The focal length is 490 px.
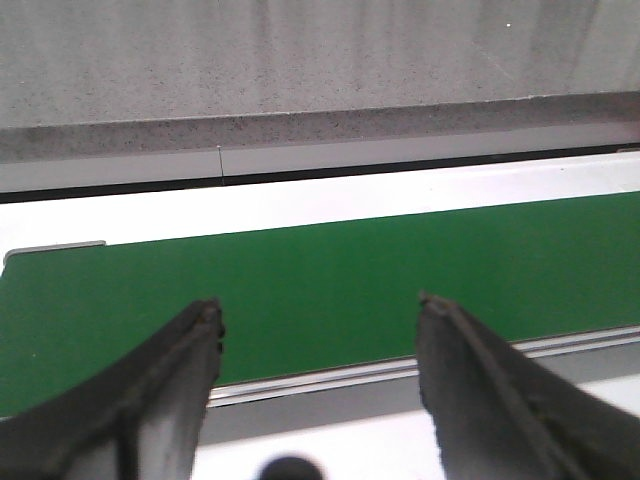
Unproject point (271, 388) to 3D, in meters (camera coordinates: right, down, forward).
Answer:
(-0.032, 0.112, 0.324)

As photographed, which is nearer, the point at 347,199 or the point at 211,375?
the point at 211,375

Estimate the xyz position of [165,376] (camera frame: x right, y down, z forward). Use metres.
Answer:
(-0.026, 0.027, 0.084)

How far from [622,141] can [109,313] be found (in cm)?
67.8

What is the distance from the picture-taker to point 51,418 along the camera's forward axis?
0.222ft

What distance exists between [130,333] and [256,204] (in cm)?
25.2

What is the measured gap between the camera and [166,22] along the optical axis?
0.762 meters

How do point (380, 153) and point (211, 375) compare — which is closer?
point (211, 375)

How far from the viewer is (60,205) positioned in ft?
1.844

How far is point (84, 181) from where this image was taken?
57.4cm

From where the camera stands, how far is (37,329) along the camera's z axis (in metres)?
0.348

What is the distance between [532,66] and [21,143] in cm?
62.8

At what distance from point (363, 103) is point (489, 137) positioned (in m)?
0.181

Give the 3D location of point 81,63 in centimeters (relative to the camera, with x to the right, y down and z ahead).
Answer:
(-30.6, -19.7, 63.2)

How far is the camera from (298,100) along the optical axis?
571 mm

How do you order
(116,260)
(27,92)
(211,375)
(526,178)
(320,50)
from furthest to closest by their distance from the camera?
(320,50)
(526,178)
(27,92)
(116,260)
(211,375)

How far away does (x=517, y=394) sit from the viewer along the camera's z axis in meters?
0.076

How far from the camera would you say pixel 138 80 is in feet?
1.968

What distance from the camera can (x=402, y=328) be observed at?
0.355 metres

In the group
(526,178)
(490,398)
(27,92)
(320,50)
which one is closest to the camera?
(490,398)

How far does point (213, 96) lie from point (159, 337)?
51.3 centimetres

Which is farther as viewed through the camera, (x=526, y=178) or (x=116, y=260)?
(x=526, y=178)

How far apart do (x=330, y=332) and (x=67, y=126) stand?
0.363m
